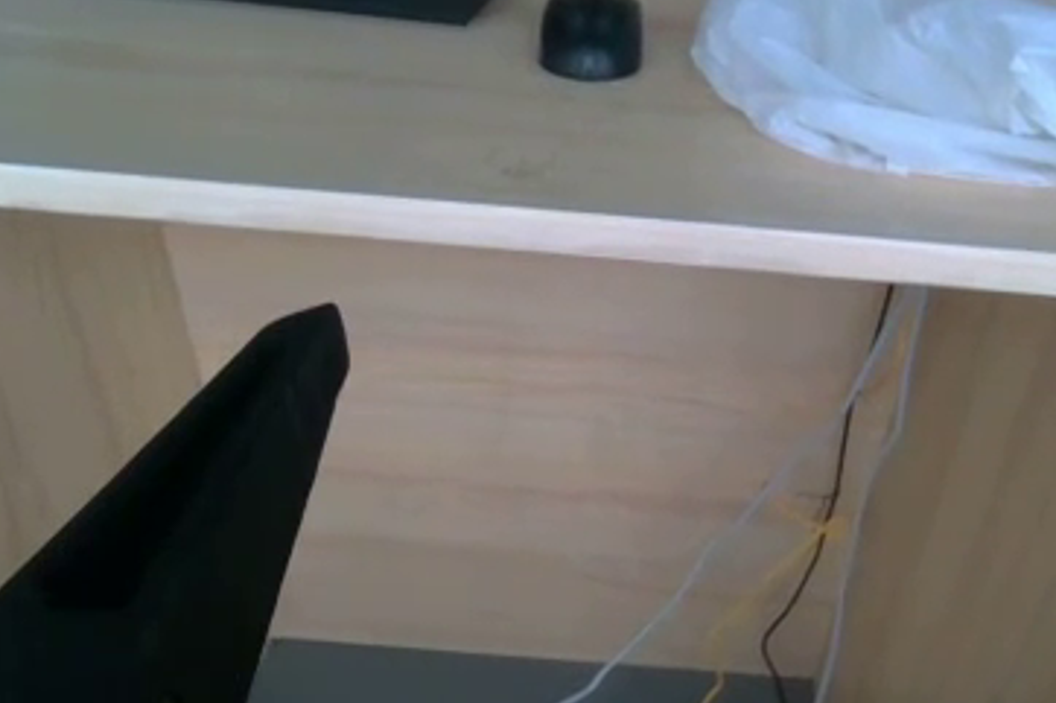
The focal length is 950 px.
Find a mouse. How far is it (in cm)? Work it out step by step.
Position in the image: (584, 45)
Edges: (541, 32), (640, 32)
Span in pixels = 640 − 541 = 99 px
Physical span ≈ 4.6 cm
Distance = focal length × physical span / span in pixels = 950 × 4.6 / 99 = 44.1 cm
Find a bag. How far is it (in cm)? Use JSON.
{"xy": [967, 24], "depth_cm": 33.3}
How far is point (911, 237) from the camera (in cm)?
35.0
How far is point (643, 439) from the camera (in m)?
0.970
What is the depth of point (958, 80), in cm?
35.2
